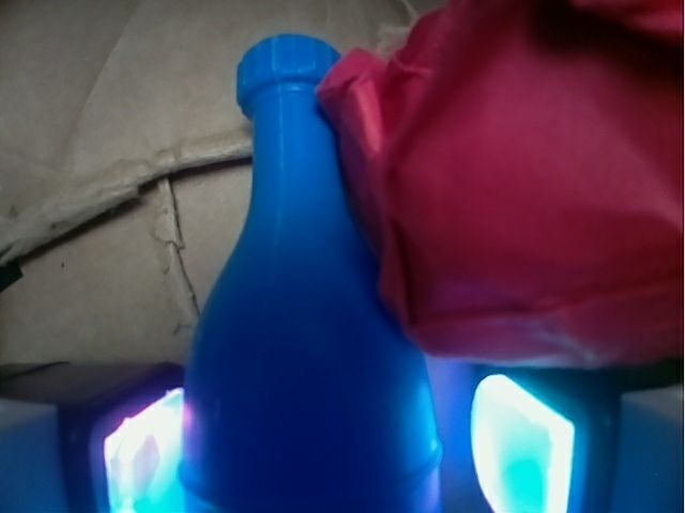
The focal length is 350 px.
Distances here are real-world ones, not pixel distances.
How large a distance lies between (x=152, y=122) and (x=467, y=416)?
76mm

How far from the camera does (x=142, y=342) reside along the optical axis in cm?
5.7

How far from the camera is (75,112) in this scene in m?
0.060

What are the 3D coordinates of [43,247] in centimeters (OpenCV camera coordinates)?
(-4.9, -0.2, 5.8)

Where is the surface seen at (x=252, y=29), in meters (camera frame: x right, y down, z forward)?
(-0.013, -0.042, 0.061)

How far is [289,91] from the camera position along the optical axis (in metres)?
0.053

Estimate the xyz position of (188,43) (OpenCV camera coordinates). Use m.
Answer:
(-0.025, -0.040, 0.061)

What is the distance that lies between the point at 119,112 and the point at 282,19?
0.110 ft

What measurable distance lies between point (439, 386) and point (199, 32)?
78 mm

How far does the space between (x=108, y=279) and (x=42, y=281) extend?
0.041 ft

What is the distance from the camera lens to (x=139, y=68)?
2.40 inches

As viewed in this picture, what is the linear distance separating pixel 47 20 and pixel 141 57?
0.026 m

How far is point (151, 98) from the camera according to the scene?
0.198 ft

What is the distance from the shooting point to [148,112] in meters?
0.060

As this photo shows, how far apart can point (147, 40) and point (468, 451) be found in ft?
0.314

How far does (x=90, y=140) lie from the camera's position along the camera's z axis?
0.060 meters

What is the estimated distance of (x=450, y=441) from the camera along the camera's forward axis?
0.062 metres

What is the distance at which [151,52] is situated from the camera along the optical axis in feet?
0.201
